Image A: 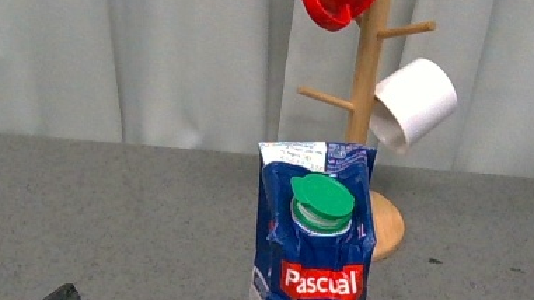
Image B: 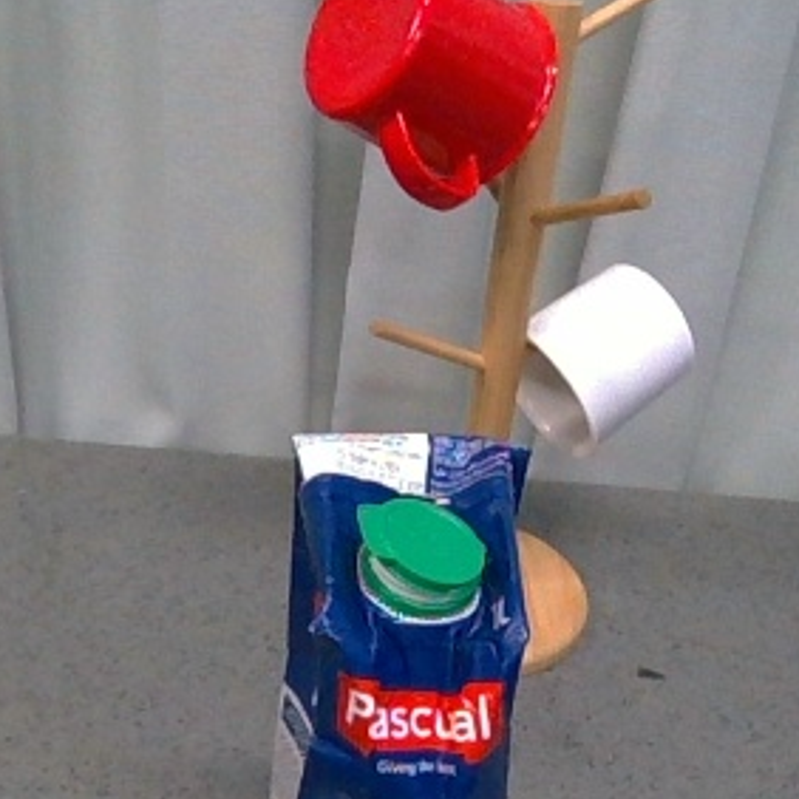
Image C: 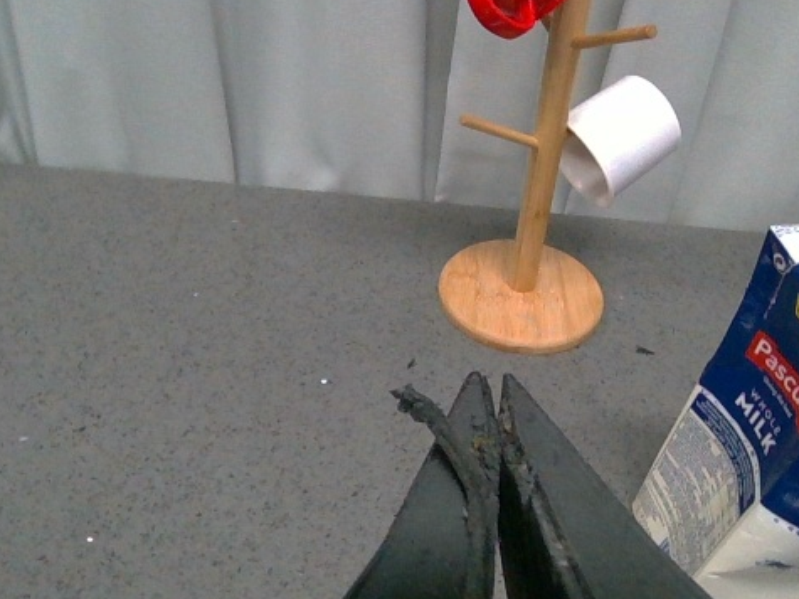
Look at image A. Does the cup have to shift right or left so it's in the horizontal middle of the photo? Left
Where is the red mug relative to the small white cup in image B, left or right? Left
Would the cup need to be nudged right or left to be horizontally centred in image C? Left
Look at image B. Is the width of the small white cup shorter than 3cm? No
